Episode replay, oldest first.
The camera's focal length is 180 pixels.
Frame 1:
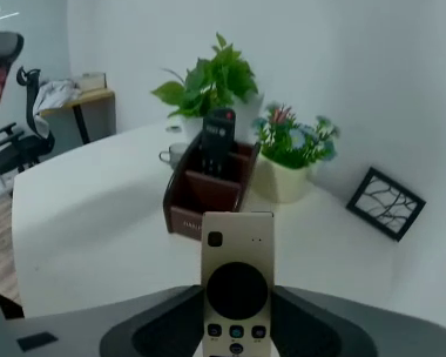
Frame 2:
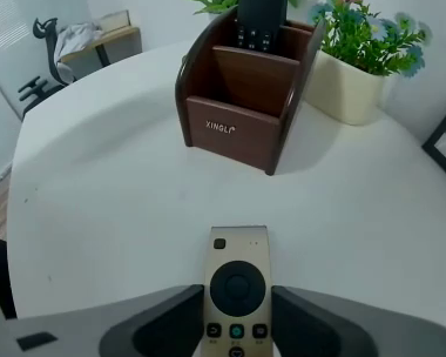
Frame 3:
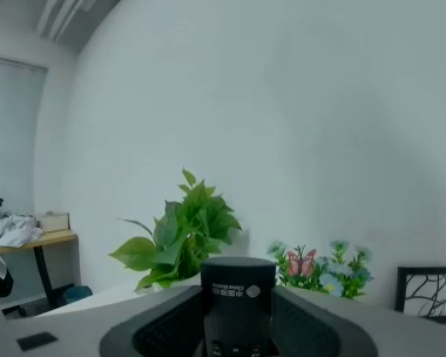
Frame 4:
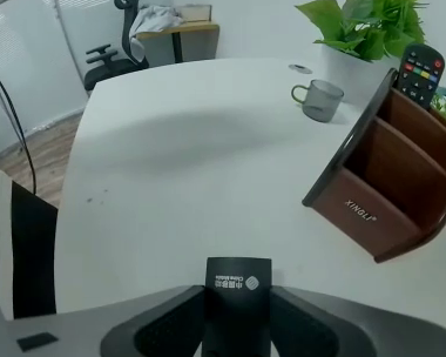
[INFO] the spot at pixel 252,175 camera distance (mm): 191
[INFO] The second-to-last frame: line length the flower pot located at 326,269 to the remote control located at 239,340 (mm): 167
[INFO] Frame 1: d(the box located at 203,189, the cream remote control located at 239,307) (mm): 187
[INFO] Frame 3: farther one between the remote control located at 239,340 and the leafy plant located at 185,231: leafy plant
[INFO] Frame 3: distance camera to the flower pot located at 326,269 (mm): 193
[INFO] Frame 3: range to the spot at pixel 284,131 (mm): 364
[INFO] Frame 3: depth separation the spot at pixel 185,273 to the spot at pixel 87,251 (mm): 719
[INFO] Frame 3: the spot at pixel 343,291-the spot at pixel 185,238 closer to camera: spot at pixel 343,291
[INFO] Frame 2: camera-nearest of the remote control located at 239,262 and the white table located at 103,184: remote control
